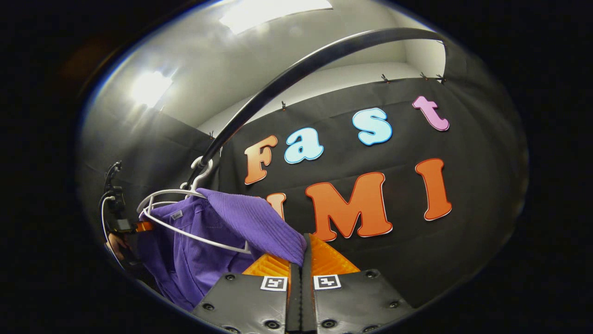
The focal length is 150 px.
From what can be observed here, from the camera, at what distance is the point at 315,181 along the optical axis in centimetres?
73.3

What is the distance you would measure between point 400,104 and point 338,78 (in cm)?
134.1

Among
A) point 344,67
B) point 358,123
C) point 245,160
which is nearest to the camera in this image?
point 358,123

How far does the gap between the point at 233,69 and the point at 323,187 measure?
234.7 cm

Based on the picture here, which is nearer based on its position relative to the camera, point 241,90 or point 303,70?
point 303,70

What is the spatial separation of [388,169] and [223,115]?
9.645ft

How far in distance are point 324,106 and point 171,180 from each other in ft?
4.161

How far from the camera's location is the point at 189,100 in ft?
6.650

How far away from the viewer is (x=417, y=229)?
0.433 m

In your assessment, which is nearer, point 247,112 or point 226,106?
point 247,112

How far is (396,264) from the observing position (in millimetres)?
417

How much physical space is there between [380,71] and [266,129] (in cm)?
175.7

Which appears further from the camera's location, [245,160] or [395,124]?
[245,160]

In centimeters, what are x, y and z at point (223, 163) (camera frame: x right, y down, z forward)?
(-66.3, -6.5, 120.9)

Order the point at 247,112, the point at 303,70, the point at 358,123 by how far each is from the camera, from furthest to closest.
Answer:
the point at 358,123, the point at 247,112, the point at 303,70

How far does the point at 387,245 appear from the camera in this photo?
0.477 m

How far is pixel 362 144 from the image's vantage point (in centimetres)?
67.6

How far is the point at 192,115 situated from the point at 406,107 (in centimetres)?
352.8

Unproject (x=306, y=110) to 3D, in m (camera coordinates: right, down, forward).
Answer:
(0.058, -0.474, 0.958)

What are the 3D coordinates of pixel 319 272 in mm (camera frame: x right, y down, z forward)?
(14, 74, 73)

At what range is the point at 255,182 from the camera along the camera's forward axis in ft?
3.065

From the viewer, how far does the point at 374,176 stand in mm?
601

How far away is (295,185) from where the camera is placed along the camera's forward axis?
77.9 cm
